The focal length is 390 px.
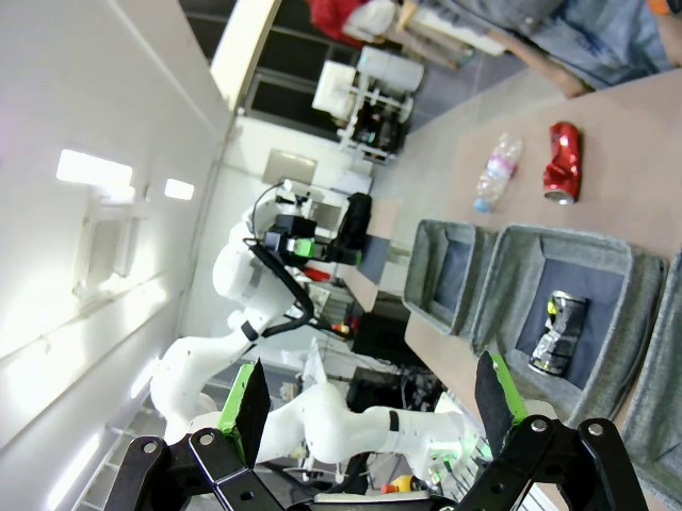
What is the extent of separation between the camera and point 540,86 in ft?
6.73

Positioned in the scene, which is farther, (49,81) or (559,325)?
(49,81)

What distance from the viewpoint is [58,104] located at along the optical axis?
1.61m

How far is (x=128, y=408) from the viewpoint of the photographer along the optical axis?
126.84 inches

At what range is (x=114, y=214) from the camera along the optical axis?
8.431 feet

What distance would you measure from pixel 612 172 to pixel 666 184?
4.30 inches

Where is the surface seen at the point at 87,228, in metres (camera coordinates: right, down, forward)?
(-1.677, -0.244, 2.241)

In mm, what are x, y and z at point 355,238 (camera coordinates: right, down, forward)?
(89, -141, 2145)

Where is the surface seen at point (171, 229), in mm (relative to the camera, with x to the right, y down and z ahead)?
(-1737, -366, 3797)

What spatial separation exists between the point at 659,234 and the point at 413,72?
4.15 metres

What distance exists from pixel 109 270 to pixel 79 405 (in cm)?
106.4

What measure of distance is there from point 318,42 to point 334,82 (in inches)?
36.34

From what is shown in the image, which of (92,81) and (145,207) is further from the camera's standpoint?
(145,207)

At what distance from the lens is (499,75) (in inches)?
102.83

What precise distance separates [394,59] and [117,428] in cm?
461.5

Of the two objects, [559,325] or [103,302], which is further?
[103,302]

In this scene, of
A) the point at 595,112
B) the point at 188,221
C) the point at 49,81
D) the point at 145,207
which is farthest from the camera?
the point at 188,221

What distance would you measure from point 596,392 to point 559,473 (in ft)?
1.10

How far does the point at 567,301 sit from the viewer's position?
1.455 feet

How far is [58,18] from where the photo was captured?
52.06 inches

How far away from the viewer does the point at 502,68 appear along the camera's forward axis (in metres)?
2.58

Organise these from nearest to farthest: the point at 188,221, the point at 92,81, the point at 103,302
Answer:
1. the point at 92,81
2. the point at 103,302
3. the point at 188,221

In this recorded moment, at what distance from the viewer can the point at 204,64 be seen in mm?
3494
